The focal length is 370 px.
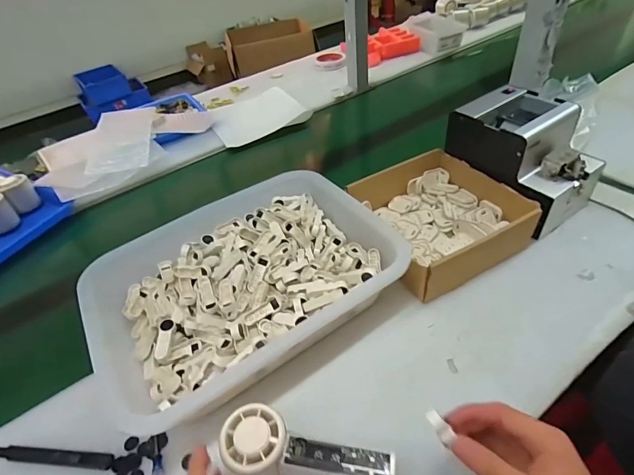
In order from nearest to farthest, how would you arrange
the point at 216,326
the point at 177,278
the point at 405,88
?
the point at 216,326 → the point at 177,278 → the point at 405,88

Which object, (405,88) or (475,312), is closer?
(475,312)

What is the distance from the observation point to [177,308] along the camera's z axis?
0.449 meters

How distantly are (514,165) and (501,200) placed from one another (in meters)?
0.055

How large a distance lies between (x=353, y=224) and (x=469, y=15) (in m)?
1.052

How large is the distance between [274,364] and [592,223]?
493 mm

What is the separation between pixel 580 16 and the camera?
5.272 feet

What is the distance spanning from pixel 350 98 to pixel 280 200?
0.540m

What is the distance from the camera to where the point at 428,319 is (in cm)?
46.2

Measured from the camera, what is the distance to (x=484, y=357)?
419 millimetres

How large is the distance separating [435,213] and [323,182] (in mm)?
183

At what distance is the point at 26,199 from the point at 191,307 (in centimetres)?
51.9

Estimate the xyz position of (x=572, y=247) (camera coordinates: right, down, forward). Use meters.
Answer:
(0.355, 0.014, 0.516)

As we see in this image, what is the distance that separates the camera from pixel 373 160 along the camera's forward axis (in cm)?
108.8

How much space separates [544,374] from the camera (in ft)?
1.303

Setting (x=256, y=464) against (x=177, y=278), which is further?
(x=177, y=278)

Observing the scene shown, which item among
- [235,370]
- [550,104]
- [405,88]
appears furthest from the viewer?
[405,88]

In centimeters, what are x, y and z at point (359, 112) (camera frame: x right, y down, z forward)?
(12.0, -35.4, 105.2)

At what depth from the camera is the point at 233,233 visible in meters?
0.521

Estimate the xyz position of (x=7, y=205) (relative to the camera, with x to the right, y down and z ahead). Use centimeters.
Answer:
(-58.3, -6.0, 70.0)

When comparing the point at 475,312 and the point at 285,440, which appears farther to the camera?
the point at 475,312

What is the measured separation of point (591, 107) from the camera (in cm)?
65.8

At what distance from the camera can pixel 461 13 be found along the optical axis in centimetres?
119.2
